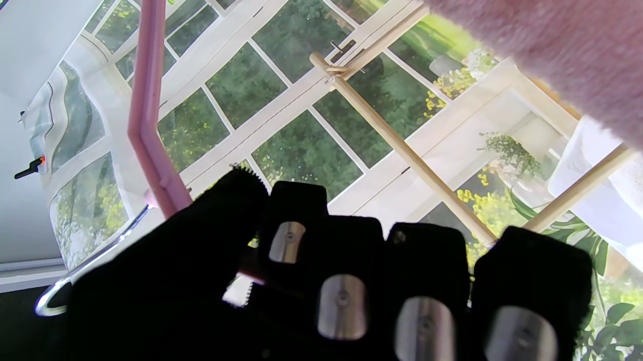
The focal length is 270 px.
Can you tell how far the point at (460, 50) is from the camera? [mm] Number only.
Answer: 572
How long would a straight line from the point at (11, 156) to the point at (96, 58) be? [mm] Number only.
Answer: 593
what depth is the point at (580, 163) at
[mm] Number only.
Answer: 476
